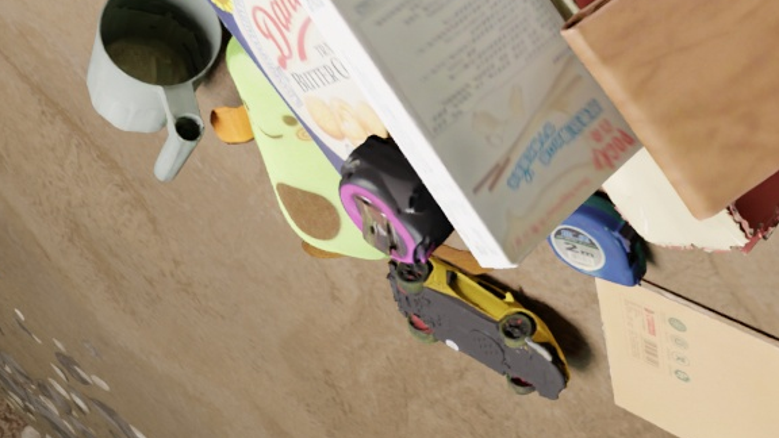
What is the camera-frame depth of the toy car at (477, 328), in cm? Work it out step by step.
Opposite edges: (388, 271), (569, 373)
Actual size across the view: about 14.2 cm
Apparent size = sqrt((569 - 388)^2 + (373 - 271)^2) = 208 px
Focal length: about 1240 px
Distance = focal length * actual size / apparent size = 1240 * 14.2 / 208 = 84.7 cm
